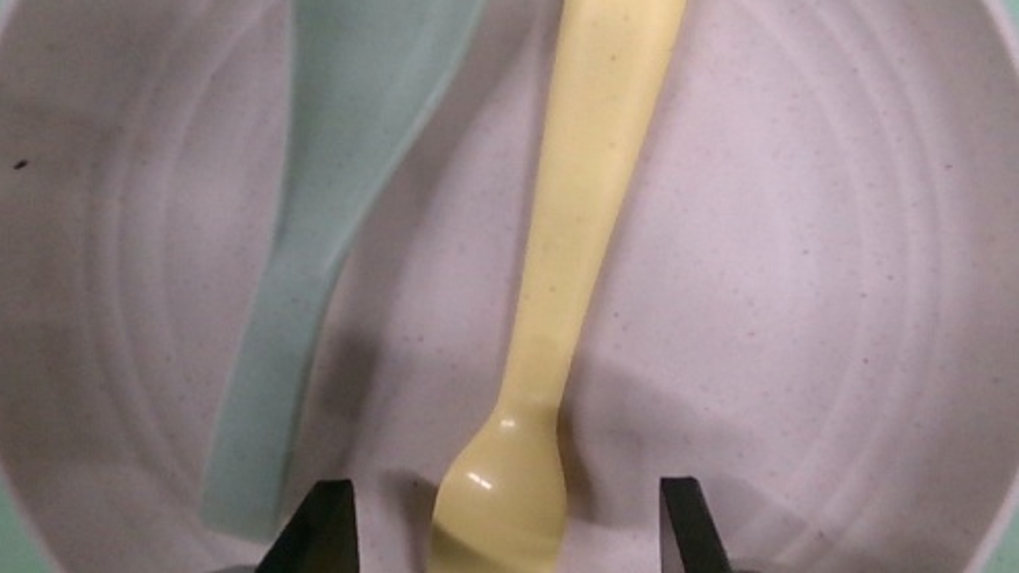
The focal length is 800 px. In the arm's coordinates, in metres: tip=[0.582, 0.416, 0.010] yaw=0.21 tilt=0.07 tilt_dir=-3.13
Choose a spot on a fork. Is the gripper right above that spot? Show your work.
Fork: pixel (499, 516)
Going straight down, the gripper lands at: (508, 520)
Offset right in the picture ~ -0.001 m
Offset up in the picture ~ 0.003 m
Picture right, in the arm's axes = (cos(yaw), sin(yaw)) = (cos(0.21), sin(0.21)) = (0.978, 0.208)
Picture up, in the arm's axes = (-sin(yaw), cos(yaw)) = (-0.208, 0.978)
Move = offset right * picture right + offset up * picture up = -0.001 * (0.978, 0.208) + 0.003 * (-0.208, 0.978) = (-0.002, 0.003) m
New position = tip + move = (0.582, 0.416) + (-0.002, 0.003) = (0.580, 0.419) m
Length of the move = sqrt((-0.002)**2 + 0.003**2) = 0.004 m
Lined up (within 0.02 m)? 0.004 < 0.02, so yes
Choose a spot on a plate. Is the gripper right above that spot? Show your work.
Plate: pixel (825, 334)
Going straight down, the gripper lands at: (508, 520)
Offset right in the picture ~ 0.064 m
Offset up in the picture ~ 0.037 m
Picture right, in the arm's axes = (cos(yaw), sin(yaw)) = (cos(0.21), sin(0.21)) = (0.978, 0.208)
Picture up, in the arm's axes = (-sin(yaw), cos(yaw)) = (-0.208, 0.978)
Move = offset right * picture right + offset up * picture up = 0.064 * (0.978, 0.208) + 0.037 * (-0.208, 0.978) = (0.055, 0.049) m
New position = tip + move = (0.582, 0.416) + (0.055, 0.049) = (0.637, 0.465) m
Length of the move = sqrt(0.055**2 + 0.049**2) = 0.074 m
Lined up (within 0.02 m)? 0.074 >= 0.02, so no
